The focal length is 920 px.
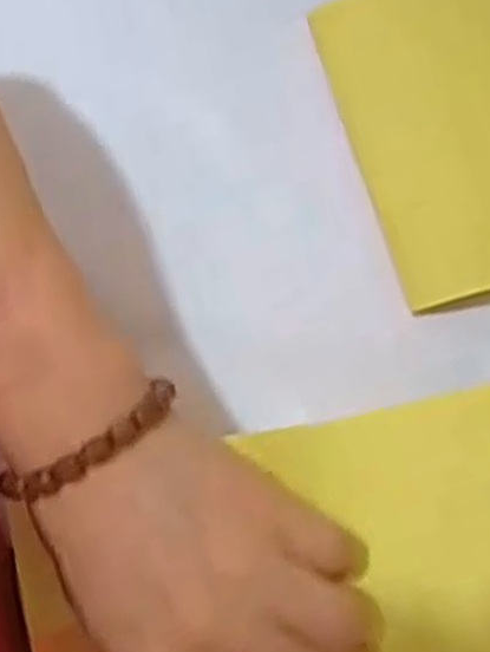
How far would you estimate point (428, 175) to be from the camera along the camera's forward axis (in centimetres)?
49.4

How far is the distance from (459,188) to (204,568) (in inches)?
11.25

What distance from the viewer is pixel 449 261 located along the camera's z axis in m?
0.513

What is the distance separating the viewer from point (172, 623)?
0.924 ft

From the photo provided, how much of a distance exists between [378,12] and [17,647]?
1.075ft

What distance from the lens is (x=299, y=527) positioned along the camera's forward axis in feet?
0.957

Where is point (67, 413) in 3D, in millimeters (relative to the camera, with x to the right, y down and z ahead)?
(-54, 26, 283)

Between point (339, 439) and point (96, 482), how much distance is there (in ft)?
0.334

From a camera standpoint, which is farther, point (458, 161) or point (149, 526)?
point (458, 161)

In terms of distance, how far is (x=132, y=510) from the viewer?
0.930ft

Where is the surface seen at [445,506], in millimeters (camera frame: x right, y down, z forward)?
(71, 63, 349)

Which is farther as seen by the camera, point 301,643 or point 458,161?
point 458,161

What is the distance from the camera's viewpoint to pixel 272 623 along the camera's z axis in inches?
11.23

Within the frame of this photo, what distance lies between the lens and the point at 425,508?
1.144ft

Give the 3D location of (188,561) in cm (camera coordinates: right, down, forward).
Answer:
(-1.7, 6.8, 28.2)

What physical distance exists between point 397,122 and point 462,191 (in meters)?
0.052

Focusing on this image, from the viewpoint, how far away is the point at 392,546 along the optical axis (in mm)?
345

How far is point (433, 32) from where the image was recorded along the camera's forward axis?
45.3 centimetres

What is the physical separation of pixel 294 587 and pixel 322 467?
0.214 ft

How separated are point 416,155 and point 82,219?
17.9 cm
